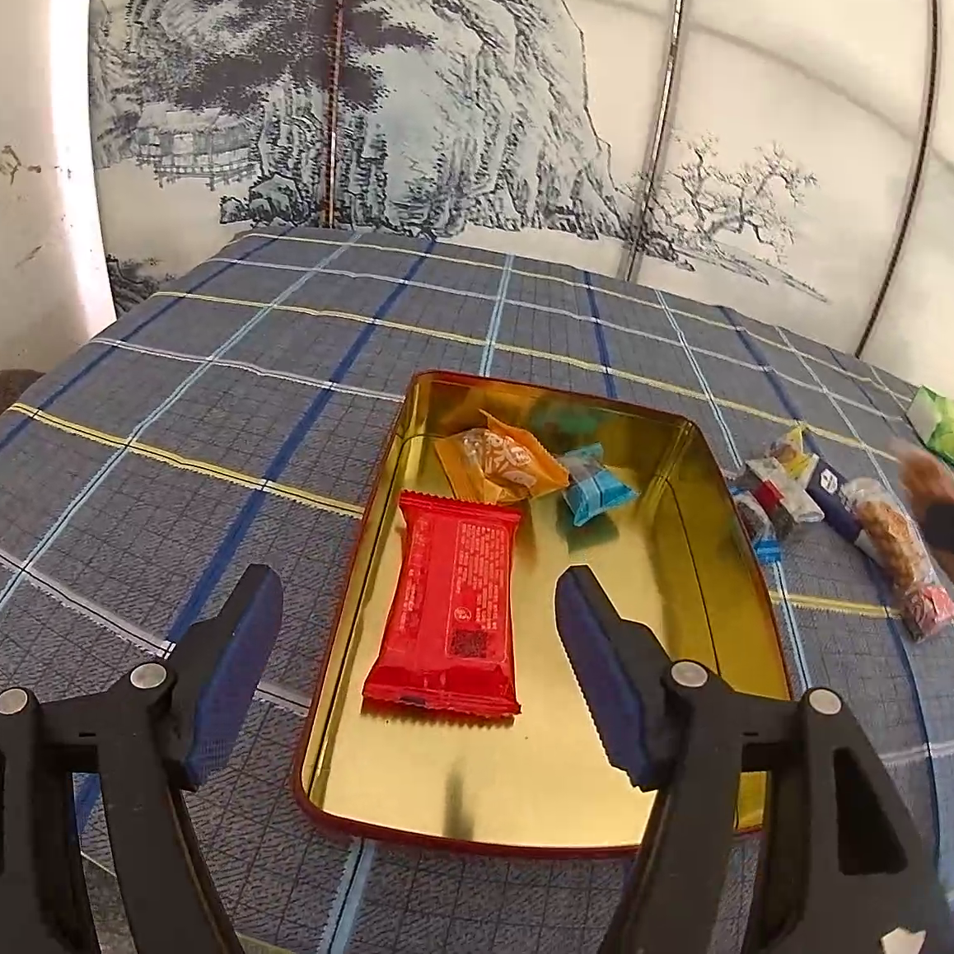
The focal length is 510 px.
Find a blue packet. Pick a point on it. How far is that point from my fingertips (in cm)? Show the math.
Where the fingertips would meet: at (419, 575), depth ≈ 13.1 cm
Blue packet: at (595, 491), depth ≈ 26.0 cm
Ahead = object depth - fingertip depth = 26.0 - 13.1 = 12.9 cm
Right of the fingertips ≈ 9.4 cm
Down from the fingertips ≈ -0.9 cm
Total distance = √(ahead² + right² + down²) = √(12.9² + 9.4² + (-0.9)²) = 16.0 cm
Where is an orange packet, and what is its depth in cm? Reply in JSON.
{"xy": [498, 465], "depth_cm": 26.1}
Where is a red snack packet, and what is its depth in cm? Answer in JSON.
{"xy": [448, 643], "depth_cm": 19.3}
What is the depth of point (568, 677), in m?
0.198
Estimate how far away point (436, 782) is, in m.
0.159
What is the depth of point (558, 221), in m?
0.715
